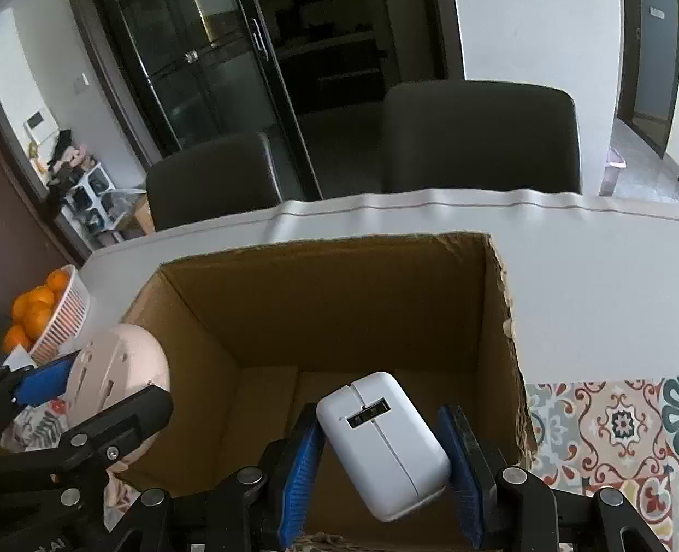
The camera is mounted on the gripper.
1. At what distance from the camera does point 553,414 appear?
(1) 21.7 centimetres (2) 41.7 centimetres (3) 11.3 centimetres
1
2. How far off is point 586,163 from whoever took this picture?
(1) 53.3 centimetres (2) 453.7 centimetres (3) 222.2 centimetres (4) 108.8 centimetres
4
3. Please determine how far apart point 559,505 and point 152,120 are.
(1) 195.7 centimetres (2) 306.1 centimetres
1
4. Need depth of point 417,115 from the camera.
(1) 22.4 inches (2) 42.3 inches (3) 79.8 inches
1
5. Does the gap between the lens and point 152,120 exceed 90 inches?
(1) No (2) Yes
1
